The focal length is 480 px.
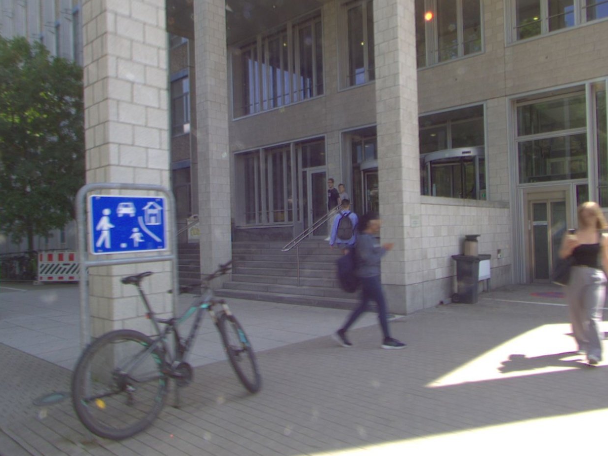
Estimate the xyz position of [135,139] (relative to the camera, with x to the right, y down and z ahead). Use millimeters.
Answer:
(-1632, -827, 4649)

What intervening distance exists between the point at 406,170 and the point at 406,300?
2198mm

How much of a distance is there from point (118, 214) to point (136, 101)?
1.56 metres

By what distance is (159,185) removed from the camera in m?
4.84

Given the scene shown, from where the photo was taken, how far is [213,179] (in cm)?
1215

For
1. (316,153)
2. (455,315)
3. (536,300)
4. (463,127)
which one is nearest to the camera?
(455,315)

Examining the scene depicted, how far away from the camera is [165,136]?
4.90m

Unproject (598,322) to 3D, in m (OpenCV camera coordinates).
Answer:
(2.97, 0.92, 4.97)

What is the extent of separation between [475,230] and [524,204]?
2831 millimetres

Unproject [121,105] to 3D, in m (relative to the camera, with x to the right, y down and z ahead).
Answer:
(-1.73, -1.12, 4.55)

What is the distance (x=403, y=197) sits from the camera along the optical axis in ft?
28.1

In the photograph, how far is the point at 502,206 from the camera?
12224 mm

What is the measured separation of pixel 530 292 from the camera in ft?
36.7

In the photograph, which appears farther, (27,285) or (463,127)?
(463,127)

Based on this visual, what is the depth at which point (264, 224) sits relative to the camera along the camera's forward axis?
61.0 feet

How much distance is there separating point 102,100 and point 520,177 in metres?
11.4

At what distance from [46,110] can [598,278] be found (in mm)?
17047

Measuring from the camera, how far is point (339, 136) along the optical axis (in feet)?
53.0

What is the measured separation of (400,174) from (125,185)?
17.3 ft

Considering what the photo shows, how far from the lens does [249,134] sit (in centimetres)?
1904

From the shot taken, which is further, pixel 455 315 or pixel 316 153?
pixel 316 153

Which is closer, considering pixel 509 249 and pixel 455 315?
pixel 455 315

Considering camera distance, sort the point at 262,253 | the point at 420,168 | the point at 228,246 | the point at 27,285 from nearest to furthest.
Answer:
1. the point at 420,168
2. the point at 228,246
3. the point at 262,253
4. the point at 27,285
